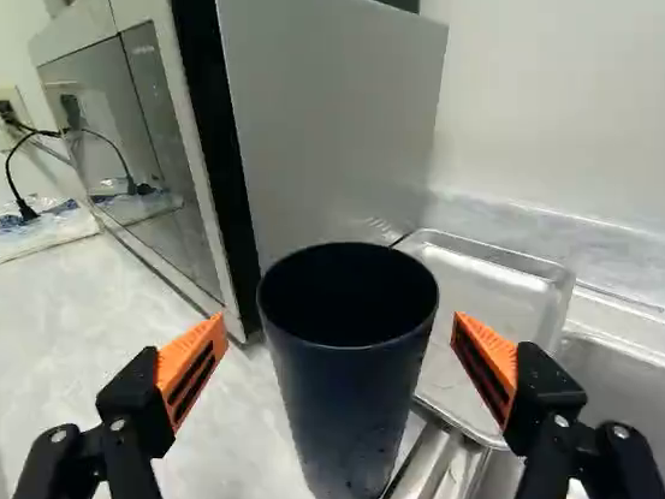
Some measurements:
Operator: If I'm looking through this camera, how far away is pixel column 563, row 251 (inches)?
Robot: 16.5 in.
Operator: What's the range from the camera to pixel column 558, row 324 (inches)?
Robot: 11.9 in.
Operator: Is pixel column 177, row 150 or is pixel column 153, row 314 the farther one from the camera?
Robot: Pixel column 153, row 314.
